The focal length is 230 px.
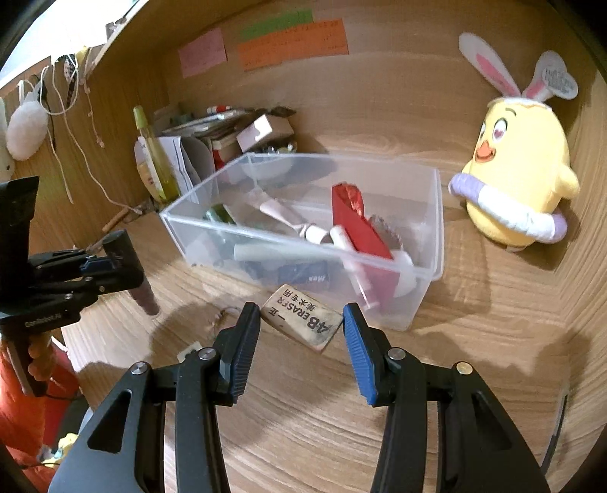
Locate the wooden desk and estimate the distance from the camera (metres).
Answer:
(474,341), 0.142 metres

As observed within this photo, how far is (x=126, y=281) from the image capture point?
15.0 centimetres

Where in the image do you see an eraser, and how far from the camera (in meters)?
[302,319], 0.118 meters

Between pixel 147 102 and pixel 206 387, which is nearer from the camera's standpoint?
pixel 206 387

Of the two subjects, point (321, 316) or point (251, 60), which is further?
point (251, 60)

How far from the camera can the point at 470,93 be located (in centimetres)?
20.4

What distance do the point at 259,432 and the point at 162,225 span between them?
0.369m

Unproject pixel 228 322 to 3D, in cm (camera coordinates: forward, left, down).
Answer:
(20.2, 6.5, 6.4)

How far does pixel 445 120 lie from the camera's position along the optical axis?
0.838ft

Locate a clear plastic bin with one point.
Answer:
[436,228]

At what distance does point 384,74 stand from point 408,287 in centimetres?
31.2

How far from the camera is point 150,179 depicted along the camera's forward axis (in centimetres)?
40.0

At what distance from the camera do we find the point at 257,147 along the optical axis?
0.368 metres

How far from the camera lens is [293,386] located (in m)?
0.150

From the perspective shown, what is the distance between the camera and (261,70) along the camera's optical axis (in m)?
0.328

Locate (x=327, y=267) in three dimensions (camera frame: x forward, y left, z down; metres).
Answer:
(0.155, -0.019, 0.010)

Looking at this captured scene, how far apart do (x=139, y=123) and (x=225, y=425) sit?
465 millimetres

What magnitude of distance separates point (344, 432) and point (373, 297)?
9.7cm

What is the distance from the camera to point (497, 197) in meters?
0.152

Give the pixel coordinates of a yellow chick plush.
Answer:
(520, 178)

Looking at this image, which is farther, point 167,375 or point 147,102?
point 147,102
